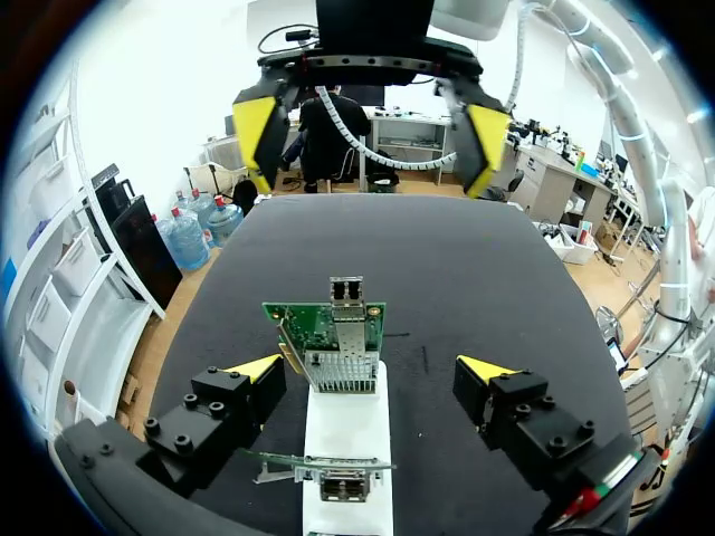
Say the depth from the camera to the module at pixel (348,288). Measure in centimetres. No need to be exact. The depth is 10cm.
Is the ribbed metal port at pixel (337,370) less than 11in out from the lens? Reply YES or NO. YES
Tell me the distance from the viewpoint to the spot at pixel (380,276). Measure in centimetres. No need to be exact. The camera is 34cm from the spot at pixel (380,276).
